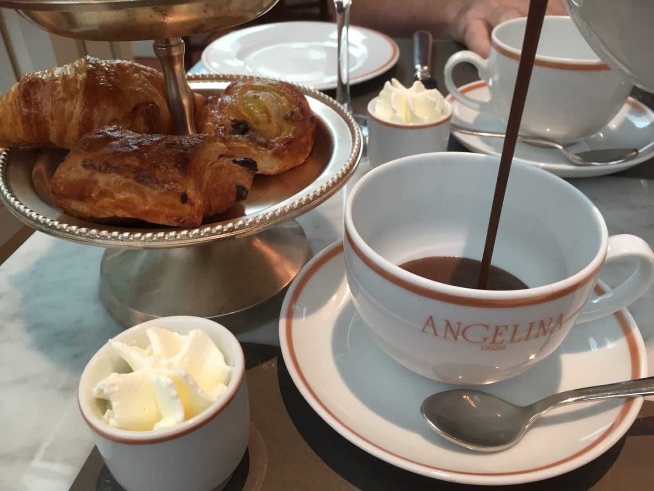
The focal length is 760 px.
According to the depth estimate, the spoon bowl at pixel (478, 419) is 31.4 cm from the camera.
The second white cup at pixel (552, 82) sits 47.1 cm from the camera.
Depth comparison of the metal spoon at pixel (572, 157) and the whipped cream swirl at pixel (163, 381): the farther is the metal spoon.
